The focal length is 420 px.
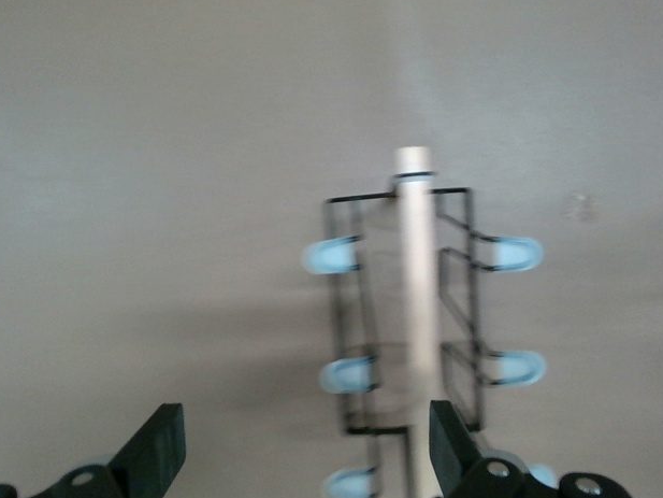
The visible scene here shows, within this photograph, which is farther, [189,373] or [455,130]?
[189,373]

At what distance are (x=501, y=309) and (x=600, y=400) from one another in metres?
0.125

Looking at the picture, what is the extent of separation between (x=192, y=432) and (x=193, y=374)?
0.063m

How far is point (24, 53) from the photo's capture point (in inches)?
16.43

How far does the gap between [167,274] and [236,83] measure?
20.0 centimetres

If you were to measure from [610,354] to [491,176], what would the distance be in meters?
0.197

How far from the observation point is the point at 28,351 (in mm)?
444

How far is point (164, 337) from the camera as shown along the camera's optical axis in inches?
16.75

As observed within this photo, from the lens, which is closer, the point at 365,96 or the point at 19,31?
the point at 365,96

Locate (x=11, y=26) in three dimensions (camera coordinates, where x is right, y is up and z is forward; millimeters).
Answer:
(-318, 221, 416)

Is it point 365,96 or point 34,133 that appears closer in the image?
point 365,96

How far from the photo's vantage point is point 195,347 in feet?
1.387

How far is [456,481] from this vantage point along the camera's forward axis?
115mm

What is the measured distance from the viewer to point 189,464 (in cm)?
43.4

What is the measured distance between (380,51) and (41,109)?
343 millimetres

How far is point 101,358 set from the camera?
1.428 feet

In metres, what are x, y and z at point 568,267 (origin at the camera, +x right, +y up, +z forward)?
(0.217, -0.017, 0.375)

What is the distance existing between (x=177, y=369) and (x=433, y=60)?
0.389m

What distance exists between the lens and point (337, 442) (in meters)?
0.414

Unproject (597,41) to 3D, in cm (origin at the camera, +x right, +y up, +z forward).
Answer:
(23.2, 18.1, 35.9)

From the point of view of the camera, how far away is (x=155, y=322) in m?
0.425
